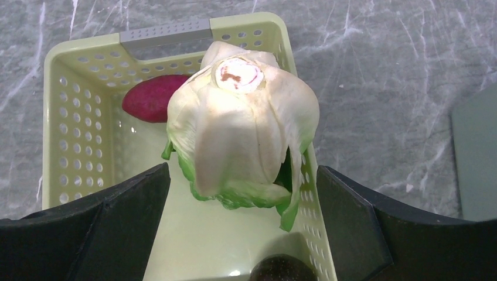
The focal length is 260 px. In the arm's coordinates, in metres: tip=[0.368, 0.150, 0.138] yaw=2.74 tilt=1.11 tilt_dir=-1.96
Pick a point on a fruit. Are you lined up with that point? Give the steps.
Fruit: pixel (147, 98)
Going straight down, the gripper lands at: (243, 171)
Offset right in the picture ≈ -0.100 m
Offset up in the picture ≈ 0.080 m
Picture right, in the arm's axes = (cos(yaw), sin(yaw)) = (cos(2.74), sin(2.74)) = (-0.920, 0.391)
Picture up, in the arm's axes = (-sin(yaw), cos(yaw)) = (-0.391, -0.920)
Move = offset right × picture right + offset up × picture up = -0.100 × (-0.920, 0.391) + 0.080 × (-0.391, -0.920) = (0.061, -0.113) m
Target = tip + move = (0.368, 0.150) + (0.061, -0.113) = (0.429, 0.037) m
Distance to move = √(0.061² + (-0.113)²) = 0.128 m
Lined up (within 0.02 m)? 0.128 ≥ 0.02, so no
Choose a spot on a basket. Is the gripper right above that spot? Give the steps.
Basket: pixel (102, 146)
Going straight down, the gripper lands at: (243, 171)
Offset right in the picture ≈ -0.155 m
Offset up in the picture ≈ 0.038 m
Picture right, in the arm's axes = (cos(yaw), sin(yaw)) = (cos(2.74), sin(2.74)) = (-0.920, 0.391)
Picture up, in the arm's axes = (-sin(yaw), cos(yaw)) = (-0.391, -0.920)
Move = offset right × picture right + offset up × picture up = -0.155 × (-0.920, 0.391) + 0.038 × (-0.391, -0.920) = (0.128, -0.096) m
Target = tip + move = (0.368, 0.150) + (0.128, -0.096) = (0.496, 0.054) m
Distance to move = √(0.128² + (-0.096)²) = 0.160 m
Lined up (within 0.02 m)? 0.160 ≥ 0.02, so no
